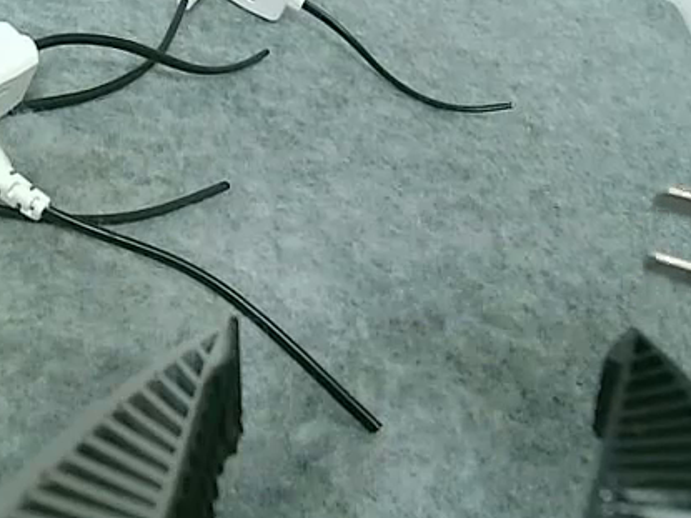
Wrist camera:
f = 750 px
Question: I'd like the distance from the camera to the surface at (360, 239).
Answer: 12.1 in.

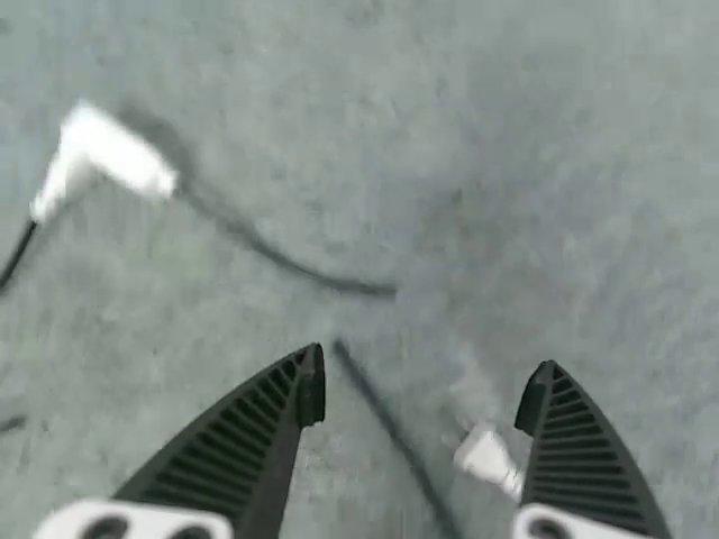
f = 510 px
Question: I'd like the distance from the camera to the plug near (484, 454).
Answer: 10.0 in.

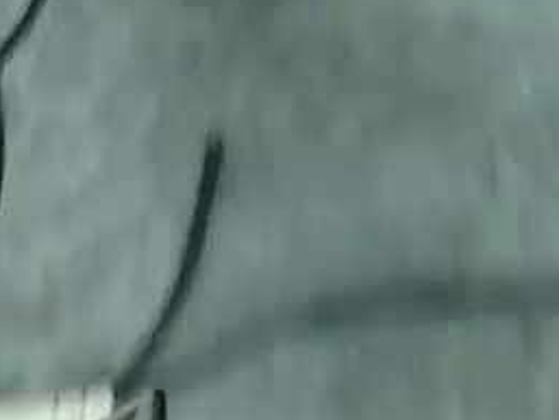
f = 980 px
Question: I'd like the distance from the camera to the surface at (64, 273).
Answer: 10.3 in.

